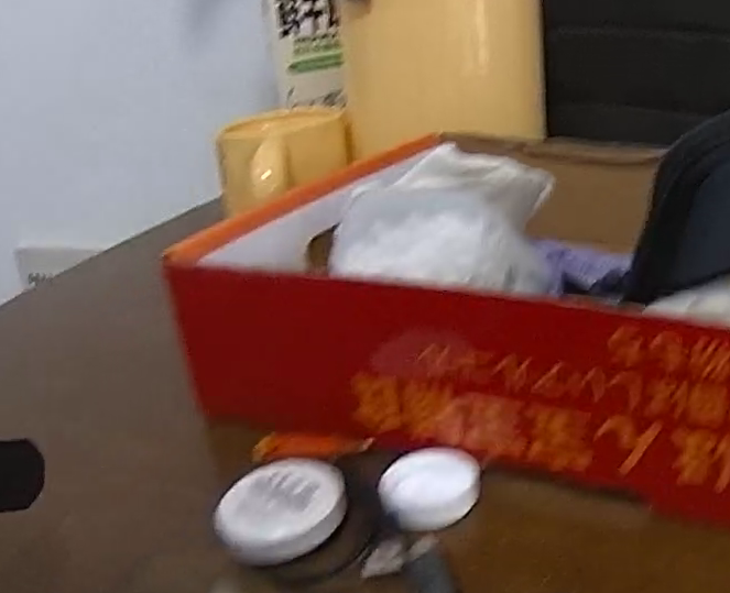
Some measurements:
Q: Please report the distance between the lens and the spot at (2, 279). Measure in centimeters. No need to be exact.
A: Close to 145 cm.
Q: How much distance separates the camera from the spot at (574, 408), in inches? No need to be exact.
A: Its depth is about 9 in.
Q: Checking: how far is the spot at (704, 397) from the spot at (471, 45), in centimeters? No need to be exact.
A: I'd say 36 cm.
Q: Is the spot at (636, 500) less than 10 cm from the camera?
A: No
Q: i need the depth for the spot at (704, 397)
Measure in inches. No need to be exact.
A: That's 8 in.
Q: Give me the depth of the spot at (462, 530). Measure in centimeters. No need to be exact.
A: Approximately 25 cm.
